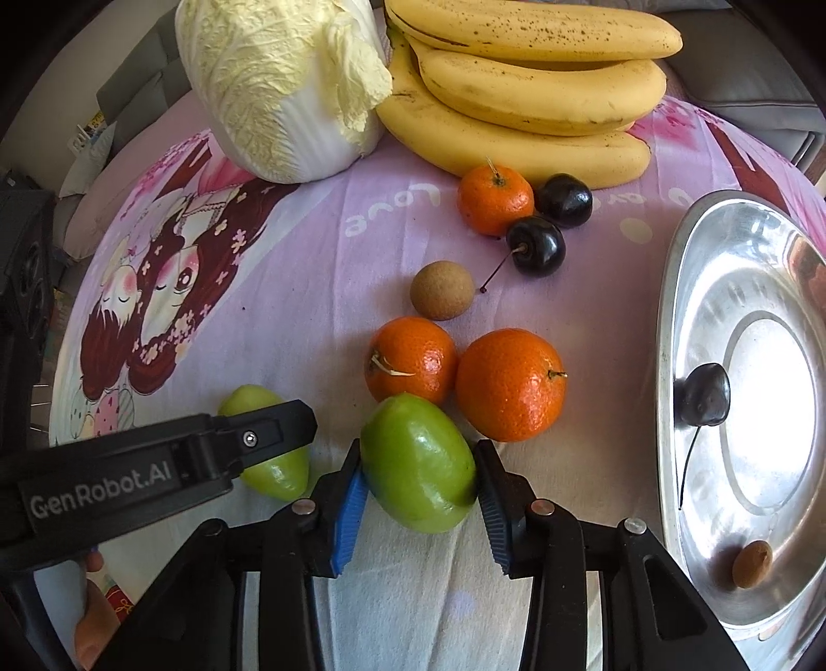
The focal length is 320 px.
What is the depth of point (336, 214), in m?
0.164
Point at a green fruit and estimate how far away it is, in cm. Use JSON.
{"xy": [417, 460], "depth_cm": 8.9}
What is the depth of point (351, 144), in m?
0.152
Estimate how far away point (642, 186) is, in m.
0.133
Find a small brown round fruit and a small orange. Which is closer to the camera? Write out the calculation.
Small brown round fruit: at (443, 289), depth ≈ 12.2 cm
Small orange: at (511, 378), depth ≈ 9.6 cm
Depths: 9.6 < 12.2
Answer: small orange
